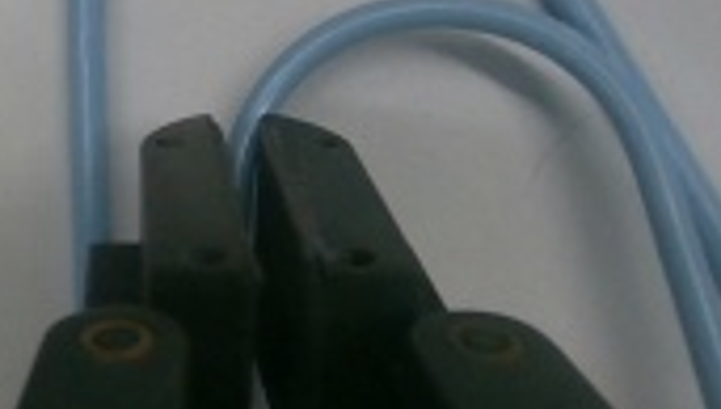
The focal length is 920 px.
closer: the point at (364, 394) or the point at (672, 2) ... The point at (364, 394).
depth of the point at (196, 318) ... 7 cm.
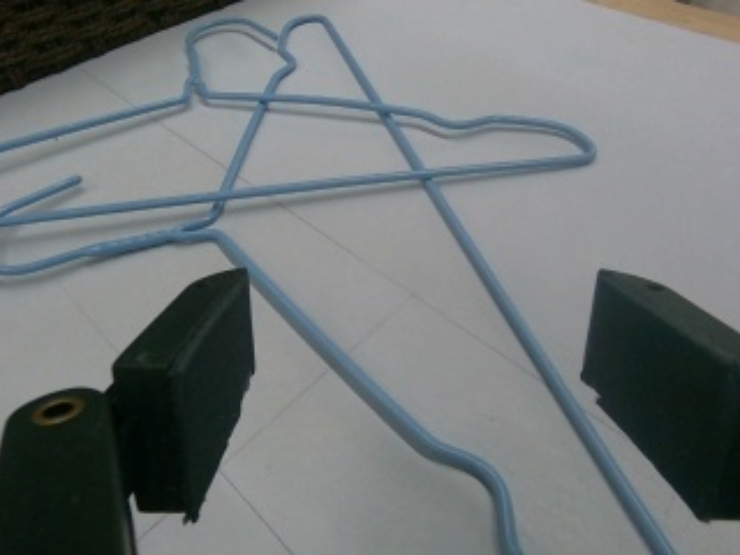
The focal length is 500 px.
closer: the point at (116, 77) or the point at (331, 394) ... The point at (331, 394).
depth of the point at (132, 163) ... 26 cm.
